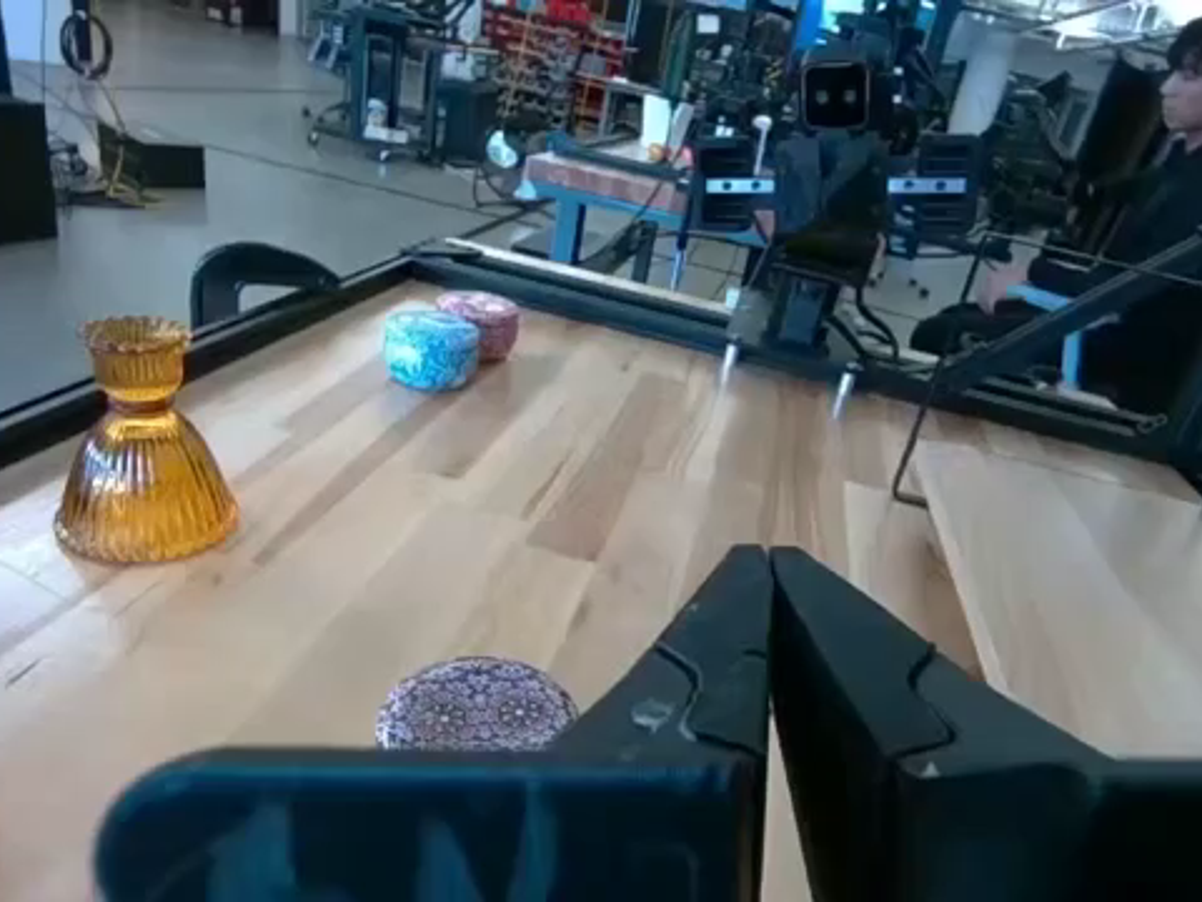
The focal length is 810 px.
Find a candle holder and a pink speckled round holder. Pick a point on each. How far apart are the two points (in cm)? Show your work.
Candle holder: pixel (148, 502), depth ≈ 33.6 cm
Pink speckled round holder: pixel (482, 309), depth ≈ 60.3 cm
Gap in the image plane ≈ 14.7 cm
Depth gap = 60.3 - 33.6 = 26.7 cm
Distance = √(gap in the image plane² + depth gap²) = √(14.7² + 26.7²) = 30.5 cm
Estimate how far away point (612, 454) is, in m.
0.525
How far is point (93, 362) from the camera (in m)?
0.318
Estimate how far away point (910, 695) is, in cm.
6.7
